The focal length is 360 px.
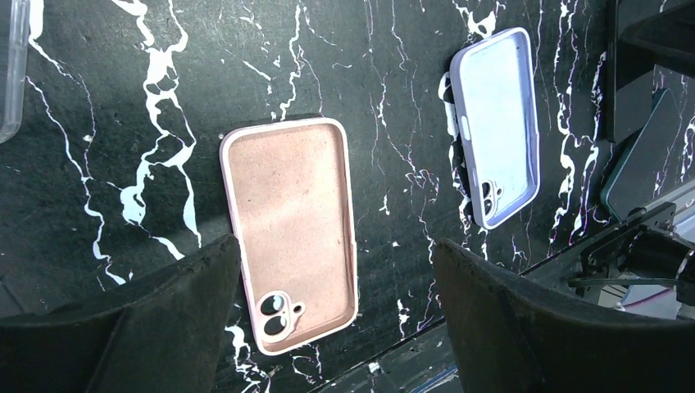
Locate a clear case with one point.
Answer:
(9,66)

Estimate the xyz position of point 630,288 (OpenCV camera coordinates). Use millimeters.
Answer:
(384, 118, 464)

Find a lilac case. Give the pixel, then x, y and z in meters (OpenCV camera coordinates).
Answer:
(499, 126), at (0.129, -0.060, 0.286)

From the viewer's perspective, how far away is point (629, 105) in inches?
13.99

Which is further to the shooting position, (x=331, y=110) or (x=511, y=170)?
(x=511, y=170)

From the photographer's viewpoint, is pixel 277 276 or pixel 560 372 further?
pixel 277 276

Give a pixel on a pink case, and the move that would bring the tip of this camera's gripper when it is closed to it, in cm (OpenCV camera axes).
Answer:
(291, 233), offset (-3.0, 0.4, 7.9)

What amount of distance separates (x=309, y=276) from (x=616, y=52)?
0.34 metres

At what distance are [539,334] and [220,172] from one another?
6.83 inches

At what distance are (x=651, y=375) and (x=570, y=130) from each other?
353 mm

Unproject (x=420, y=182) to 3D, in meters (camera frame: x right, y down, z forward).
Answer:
(0.060, -0.013, 0.269)

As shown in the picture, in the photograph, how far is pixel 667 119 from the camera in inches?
16.24

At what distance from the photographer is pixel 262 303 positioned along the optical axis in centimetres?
23.5

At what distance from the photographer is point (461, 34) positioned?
0.25 metres

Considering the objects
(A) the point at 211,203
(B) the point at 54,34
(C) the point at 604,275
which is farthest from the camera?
(C) the point at 604,275

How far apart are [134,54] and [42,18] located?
0.03 m

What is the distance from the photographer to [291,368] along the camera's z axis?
262mm

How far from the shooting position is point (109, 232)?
181mm

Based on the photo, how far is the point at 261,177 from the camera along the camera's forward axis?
209 millimetres

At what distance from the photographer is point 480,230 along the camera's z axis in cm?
31.8
